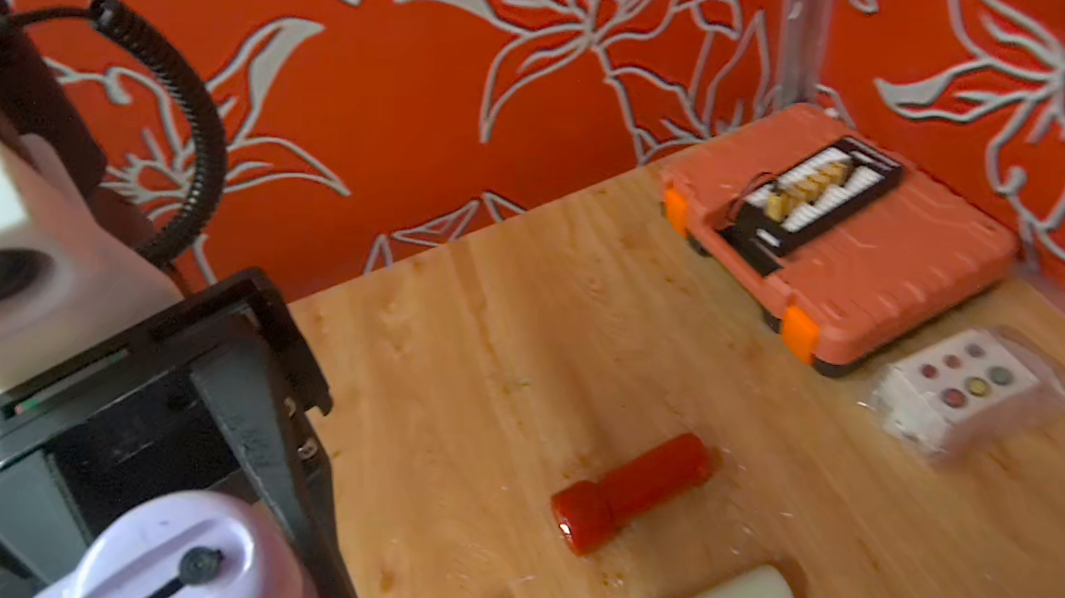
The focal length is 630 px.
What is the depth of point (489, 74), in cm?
67.9
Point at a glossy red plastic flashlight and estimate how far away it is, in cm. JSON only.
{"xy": [598, 505], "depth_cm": 45.5}
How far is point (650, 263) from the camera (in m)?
0.656
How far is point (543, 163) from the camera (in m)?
0.769
